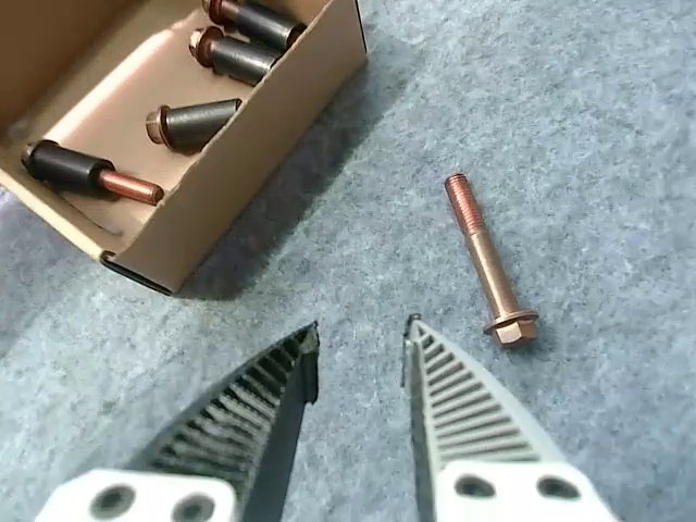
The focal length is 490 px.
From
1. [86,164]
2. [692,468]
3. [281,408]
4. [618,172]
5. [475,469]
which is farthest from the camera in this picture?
[86,164]

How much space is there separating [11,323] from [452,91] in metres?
0.232

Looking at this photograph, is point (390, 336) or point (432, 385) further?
point (390, 336)

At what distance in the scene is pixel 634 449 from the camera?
0.554 ft

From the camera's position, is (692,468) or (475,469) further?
(692,468)

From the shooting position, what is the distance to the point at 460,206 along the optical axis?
0.203 meters

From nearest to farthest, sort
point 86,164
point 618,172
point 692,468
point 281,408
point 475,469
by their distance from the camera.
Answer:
point 475,469 → point 281,408 → point 692,468 → point 618,172 → point 86,164

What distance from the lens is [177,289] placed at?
21.8 centimetres

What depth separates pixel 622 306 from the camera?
18.5cm

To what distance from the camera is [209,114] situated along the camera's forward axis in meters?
0.225

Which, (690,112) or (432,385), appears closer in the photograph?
(432,385)

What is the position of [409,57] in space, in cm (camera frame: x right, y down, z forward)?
(3.0, -9.9, 23.9)

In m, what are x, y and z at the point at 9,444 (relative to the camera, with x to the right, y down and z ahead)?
(-0.144, 0.078, 0.208)

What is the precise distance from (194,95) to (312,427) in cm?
17.6

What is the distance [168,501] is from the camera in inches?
2.79

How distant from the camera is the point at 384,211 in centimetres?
21.4

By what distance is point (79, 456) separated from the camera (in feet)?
0.658

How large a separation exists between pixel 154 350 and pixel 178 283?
30 millimetres

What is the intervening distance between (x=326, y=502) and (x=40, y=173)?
19.7cm

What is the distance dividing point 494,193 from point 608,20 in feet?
0.336

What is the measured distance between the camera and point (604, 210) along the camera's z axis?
0.198 m

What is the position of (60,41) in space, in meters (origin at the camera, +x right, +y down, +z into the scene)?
(-0.156, -0.118, 0.265)

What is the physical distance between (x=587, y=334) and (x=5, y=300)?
257 millimetres
